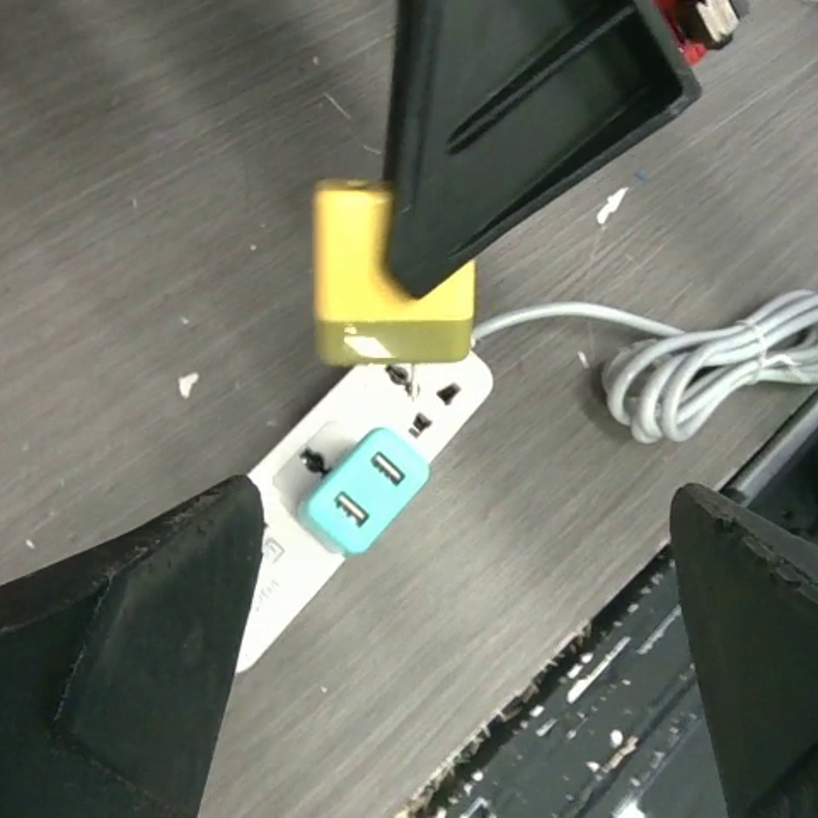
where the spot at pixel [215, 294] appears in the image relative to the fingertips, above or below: above
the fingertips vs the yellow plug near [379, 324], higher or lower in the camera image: lower
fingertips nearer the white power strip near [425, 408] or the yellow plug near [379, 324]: yellow plug
